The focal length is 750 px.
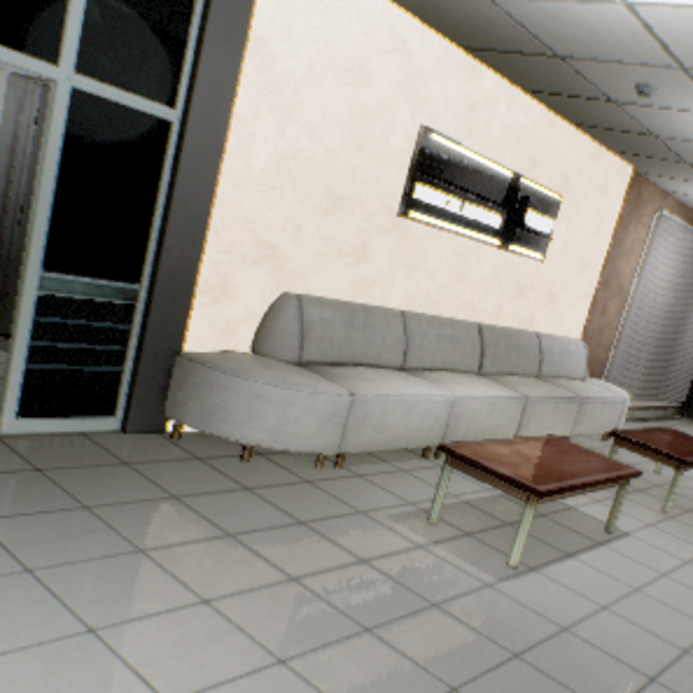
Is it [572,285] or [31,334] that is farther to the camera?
[572,285]

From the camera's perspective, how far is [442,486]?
15.4 feet

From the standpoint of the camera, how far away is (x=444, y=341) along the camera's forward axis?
6.90m

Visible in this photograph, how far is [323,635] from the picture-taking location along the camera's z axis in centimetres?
315

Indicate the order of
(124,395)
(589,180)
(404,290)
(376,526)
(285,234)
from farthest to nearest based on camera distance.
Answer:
(589,180)
(404,290)
(285,234)
(124,395)
(376,526)

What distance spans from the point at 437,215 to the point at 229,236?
211cm

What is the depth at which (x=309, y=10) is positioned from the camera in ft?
17.2

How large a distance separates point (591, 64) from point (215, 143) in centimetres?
278

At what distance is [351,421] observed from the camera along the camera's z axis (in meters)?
5.27

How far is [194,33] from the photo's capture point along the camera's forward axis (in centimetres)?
479

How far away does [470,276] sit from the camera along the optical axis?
7321 millimetres

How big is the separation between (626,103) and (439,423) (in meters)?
3.15

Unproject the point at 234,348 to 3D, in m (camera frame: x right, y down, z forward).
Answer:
(-0.76, 0.04, 5.59)

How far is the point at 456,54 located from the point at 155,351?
346cm

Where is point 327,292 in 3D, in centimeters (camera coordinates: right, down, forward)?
(-11, -40, 606)

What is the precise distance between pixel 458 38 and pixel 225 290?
2711 mm

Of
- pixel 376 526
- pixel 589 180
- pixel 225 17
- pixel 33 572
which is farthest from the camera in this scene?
pixel 589 180

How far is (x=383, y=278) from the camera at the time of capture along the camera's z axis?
21.2 feet

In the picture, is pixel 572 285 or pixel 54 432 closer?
pixel 54 432

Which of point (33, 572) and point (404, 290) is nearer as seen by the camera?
point (33, 572)

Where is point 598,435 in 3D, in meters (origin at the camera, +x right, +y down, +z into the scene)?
(3.24, 1.14, 9.11)

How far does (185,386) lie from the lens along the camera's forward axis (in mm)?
5122

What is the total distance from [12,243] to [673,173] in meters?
6.91
